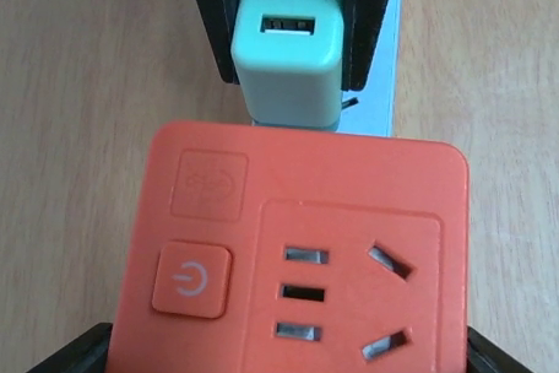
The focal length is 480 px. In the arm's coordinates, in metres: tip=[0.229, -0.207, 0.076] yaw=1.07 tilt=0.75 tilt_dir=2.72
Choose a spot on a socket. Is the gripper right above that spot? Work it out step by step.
Socket: pixel (288, 344)
Where the gripper would land: (283, 351)
Gap right in the picture: about 0.002 m
Gap up in the picture: about 0.002 m
Picture right, in the arm's axes = (cos(yaw), sin(yaw)) = (cos(1.07), sin(1.07)) = (0.480, 0.877)
Picture up, in the arm's axes = (-sin(yaw), cos(yaw)) = (-0.877, 0.480)
Move = gap right * picture right + gap up * picture up = 0.002 * (0.480, 0.877) + 0.002 * (-0.877, 0.480) = (-0.001, 0.003) m
Target = tip + move = (0.229, -0.207) + (-0.001, 0.003) = (0.228, -0.204) m
Distance to move = sqrt((-0.001)^2 + 0.003^2) = 0.003 m
Lined up (within 0.02 m)? 0.003 < 0.02, so yes
